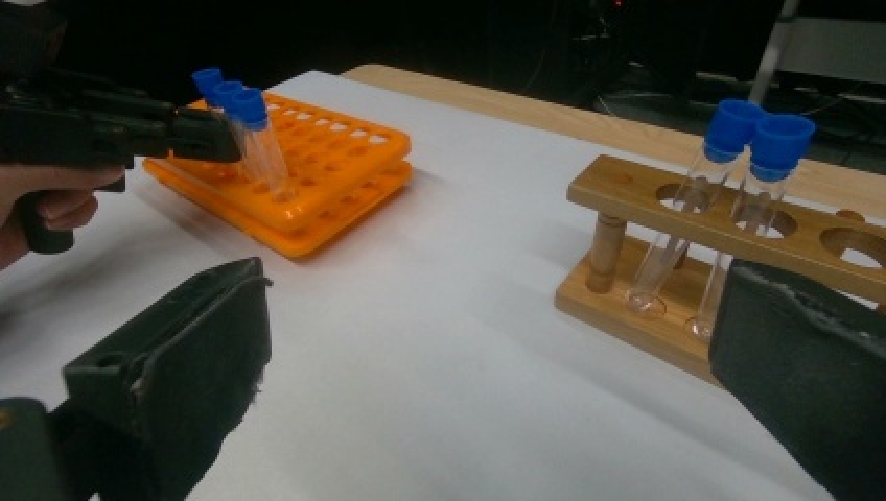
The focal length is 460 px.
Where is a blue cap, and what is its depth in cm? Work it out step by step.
Position in the image: (780, 145)
Opposite edges: (765, 181), (791, 115)
Apparent size = √((791 - 765)² + (181 - 115)²) = 71 px
Physical size ≈ 2.3 cm
Depth = focal length · physical size / apparent size = 460 · 2.3 / 71 = 14.9 cm
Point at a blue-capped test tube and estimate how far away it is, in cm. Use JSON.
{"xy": [740, 113], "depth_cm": 16.5}
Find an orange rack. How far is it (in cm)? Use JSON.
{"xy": [345, 153], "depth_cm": 33.2}
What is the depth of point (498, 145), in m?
0.415
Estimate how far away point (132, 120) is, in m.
0.270
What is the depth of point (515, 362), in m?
0.239
